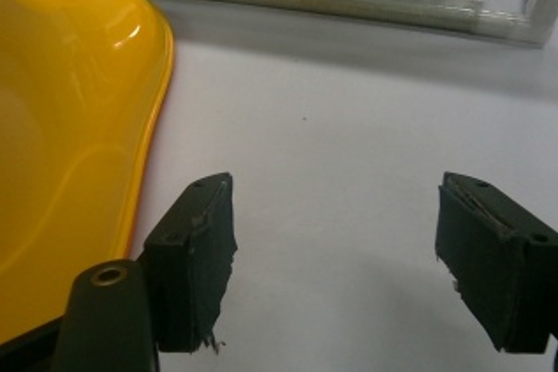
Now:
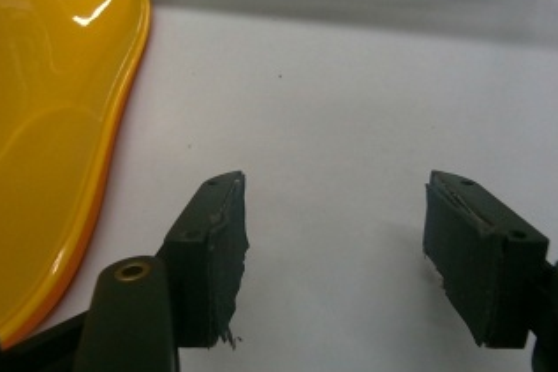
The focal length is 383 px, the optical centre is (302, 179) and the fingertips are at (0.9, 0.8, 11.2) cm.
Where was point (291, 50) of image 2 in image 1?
[313, 91]
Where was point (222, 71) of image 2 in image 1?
[246, 110]
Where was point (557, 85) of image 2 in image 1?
out of view
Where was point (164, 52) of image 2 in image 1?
[188, 87]
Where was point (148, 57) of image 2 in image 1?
[173, 91]
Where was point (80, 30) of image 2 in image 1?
[113, 61]
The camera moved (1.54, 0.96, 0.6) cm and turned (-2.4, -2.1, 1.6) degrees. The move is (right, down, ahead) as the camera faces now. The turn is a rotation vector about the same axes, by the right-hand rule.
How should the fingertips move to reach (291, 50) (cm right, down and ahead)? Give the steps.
In image 1: (313, 91)
Lens distortion: small
Without the rotation = (313, 91) rotated by (2.4, 2.1, -1.6) degrees = (325, 73)
Shift in x = 325 − 291 = 34 px
Pixels from centre = 325 − 302 = 23 px
Depth = (focal length × move right − pixels from centre × move ahead) ÷ shift = (383 × 1.54 − 23 × 0.6) ÷ 34 = (589.82 − 13.8) ÷ 34 = 576.02 ÷ 34 = 16.9 cm
Right of the camera = (x − centre x) × depth ÷ focal length = (291 − 302) × 16.9 ÷ 383 = -0.5 cm
Down from the camera = (y − centre y) × depth ÷ focal length = (50 − 179) × 16.9 ÷ 383 = -5.7 cm
Offset = (right, down, depth) − fingertips = (-0.5, -5.7, 16.9) − (0.9, 0.8, 11.2) = (-1.4, -6.5, 5.7) cm
Would closing now pinch that exact spot? no
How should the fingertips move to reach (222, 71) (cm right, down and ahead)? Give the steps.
In image 1: (246, 110)
Lens distortion: small
Without the rotation = (246, 110) rotated by (2.4, 2.1, -1.6) degrees = (258, 95)
Shift in x = 258 − 222 = 36 px
Pixels from centre = 258 − 302 = -44 px
Depth = (focal length × move right − pixels from centre × move ahead) ÷ shift = (383 × 1.54 − (-44) × 0.6) ÷ 36 = (589.82 − (-26.4)) ÷ 36 = 616.22 ÷ 36 = 17.1 cm
Right of the camera = (x − centre x) × depth ÷ focal length = (222 − 302) × 17.1 ÷ 383 = -3.6 cm
Down from the camera = (y − centre y) × depth ÷ focal length = (71 − 179) × 17.1 ÷ 383 = -4.8 cm
Offset = (right, down, depth) − fingertips = (-3.6, -4.8, 17.1) − (0.9, 0.8, 11.2) = (-4.5, -5.6, 5.9) cm
Would closing now pinch that exact spot? no
